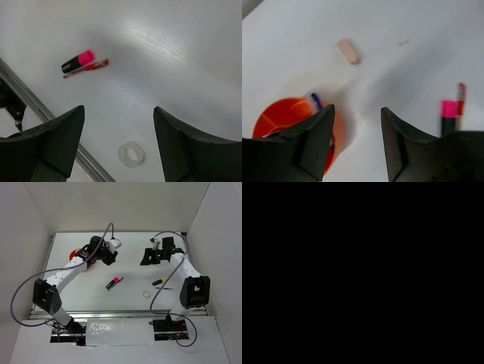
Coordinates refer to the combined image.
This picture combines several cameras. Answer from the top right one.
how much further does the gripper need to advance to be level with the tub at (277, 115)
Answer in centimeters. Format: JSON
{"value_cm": 5.3}
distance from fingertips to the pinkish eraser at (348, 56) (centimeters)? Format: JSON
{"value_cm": 17.6}
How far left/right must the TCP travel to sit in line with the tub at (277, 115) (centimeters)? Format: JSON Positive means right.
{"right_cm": -14.8}
